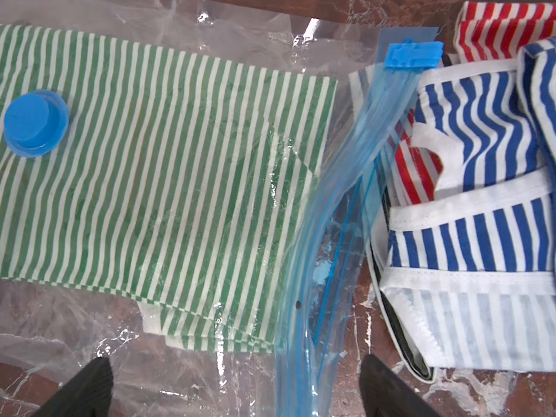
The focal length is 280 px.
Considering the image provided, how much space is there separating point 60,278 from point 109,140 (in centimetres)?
10.7

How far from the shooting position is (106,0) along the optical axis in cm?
22.1

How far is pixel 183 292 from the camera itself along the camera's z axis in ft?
0.645

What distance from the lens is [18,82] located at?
204 mm

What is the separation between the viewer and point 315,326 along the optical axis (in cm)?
20.9

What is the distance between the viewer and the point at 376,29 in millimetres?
244

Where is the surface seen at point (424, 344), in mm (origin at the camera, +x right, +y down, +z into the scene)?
(84, 76, 181)

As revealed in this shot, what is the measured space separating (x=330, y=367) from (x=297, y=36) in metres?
0.241

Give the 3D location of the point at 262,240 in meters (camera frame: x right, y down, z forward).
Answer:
(-0.013, 0.022, 0.207)

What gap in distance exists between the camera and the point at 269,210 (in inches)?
8.23

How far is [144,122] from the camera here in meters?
0.213

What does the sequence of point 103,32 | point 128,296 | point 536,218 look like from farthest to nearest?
1. point 103,32
2. point 128,296
3. point 536,218

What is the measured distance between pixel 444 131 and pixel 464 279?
3.17 inches

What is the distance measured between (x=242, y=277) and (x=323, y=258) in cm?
6.2

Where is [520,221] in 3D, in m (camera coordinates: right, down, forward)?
(0.126, 0.007, 0.172)

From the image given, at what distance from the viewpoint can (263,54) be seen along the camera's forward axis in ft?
0.757

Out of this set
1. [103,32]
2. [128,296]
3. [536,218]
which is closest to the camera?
[536,218]

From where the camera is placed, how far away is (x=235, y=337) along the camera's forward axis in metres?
0.199

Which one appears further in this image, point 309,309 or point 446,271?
point 309,309

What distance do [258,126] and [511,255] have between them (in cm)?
17.0

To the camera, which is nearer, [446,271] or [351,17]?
[446,271]

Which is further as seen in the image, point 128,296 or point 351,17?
point 351,17

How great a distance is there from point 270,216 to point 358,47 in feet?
0.486
